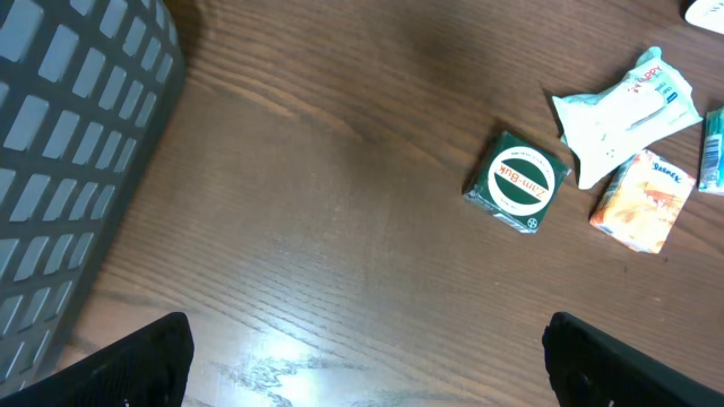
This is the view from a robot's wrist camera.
Give me the in-plane correction for aiming the gripper at the snack bag @ [614, 120].
20.7 cm to the right and 0.2 cm up
Is the grey basket @ [92, 61] inside 40 cm of the manipulator's finger tips?
yes
Would lining up on the teal packet @ [514, 187] mean heading right?
yes
Estimate how much forward motion is left before the fingertips come level with the snack bag @ [614, 120].
23.1 cm
What is the depth value of the teal packet @ [514, 187]?
29.6 cm
